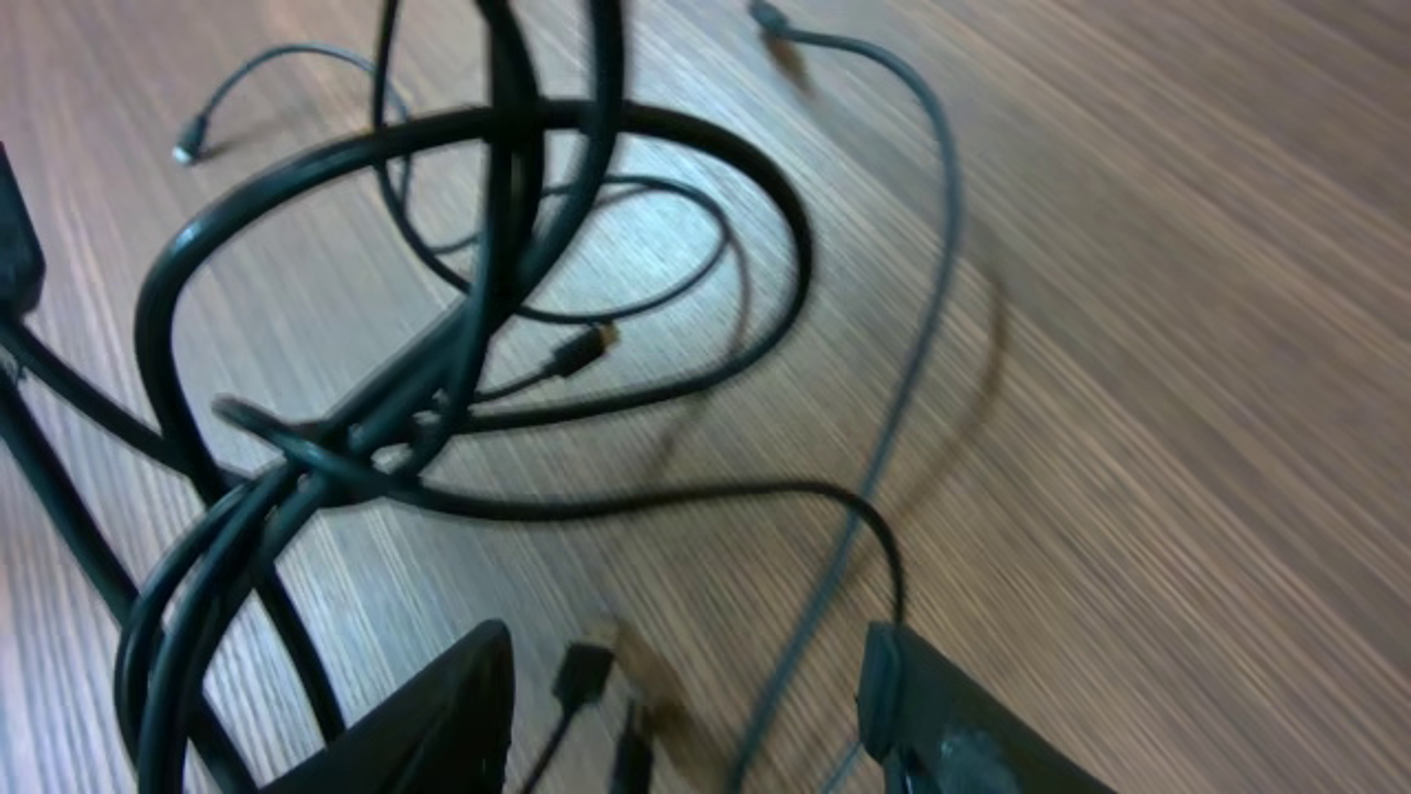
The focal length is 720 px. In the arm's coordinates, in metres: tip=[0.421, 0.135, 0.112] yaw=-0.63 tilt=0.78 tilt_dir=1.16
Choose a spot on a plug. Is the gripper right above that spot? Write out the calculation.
Plug: at (188, 146)
Where the gripper would land: (786, 648)
Error right in the image ≈ -0.285 m
Error up in the image ≈ 0.228 m
Image right, in the arm's axes = (cos(yaw), sin(yaw)) = (cos(-0.63), sin(-0.63)) = (0.808, -0.589)
Image up, in the arm's axes = (-sin(yaw), cos(yaw)) = (0.589, 0.808)
Move = error right × image right + error up × image up = -0.285 × (0.808, -0.589) + 0.228 × (0.589, 0.808) = (-0.096, 0.352) m
New position = tip + move = (0.421, 0.135) + (-0.096, 0.352) = (0.325, 0.487) m
Length of the move = √((-0.096)² + 0.352²) = 0.365 m
Lined up (within 0.02 m)? 0.365 ≥ 0.02, so no
